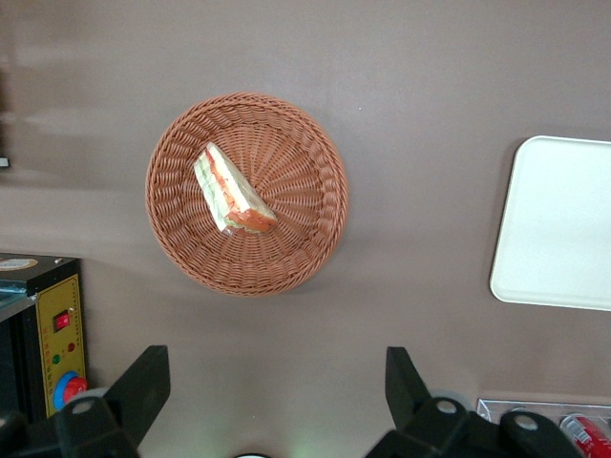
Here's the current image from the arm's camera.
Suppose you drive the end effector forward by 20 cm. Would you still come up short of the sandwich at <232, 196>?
Yes.
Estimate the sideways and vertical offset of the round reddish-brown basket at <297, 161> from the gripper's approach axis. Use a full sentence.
It's 0.002 m left and 0.094 m up in the gripper's frame.
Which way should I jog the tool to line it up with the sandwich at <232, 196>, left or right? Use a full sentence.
Relative to my fingers, the sandwich at <232, 196> is on my left.
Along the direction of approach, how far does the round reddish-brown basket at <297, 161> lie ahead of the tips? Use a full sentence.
The along-axis distance from the fingertips to the round reddish-brown basket at <297, 161> works out to 0.416 m.
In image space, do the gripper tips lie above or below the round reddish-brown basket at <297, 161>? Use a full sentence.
In the image, the gripper tips are below the round reddish-brown basket at <297, 161>.
